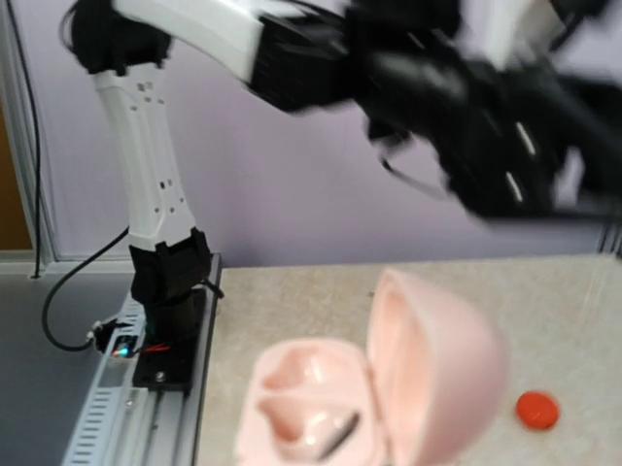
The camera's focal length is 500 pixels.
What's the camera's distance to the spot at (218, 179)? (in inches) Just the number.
30.3

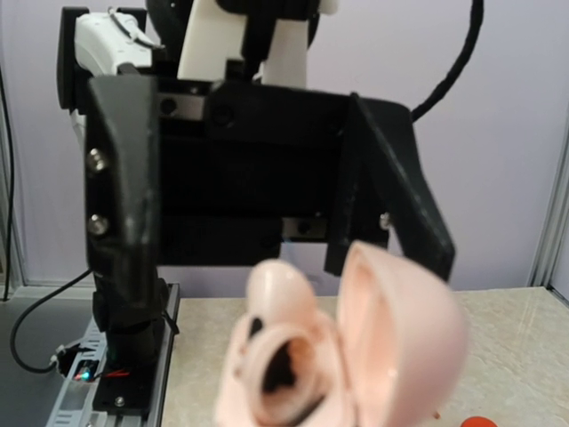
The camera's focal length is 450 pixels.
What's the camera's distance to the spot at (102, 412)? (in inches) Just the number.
19.3

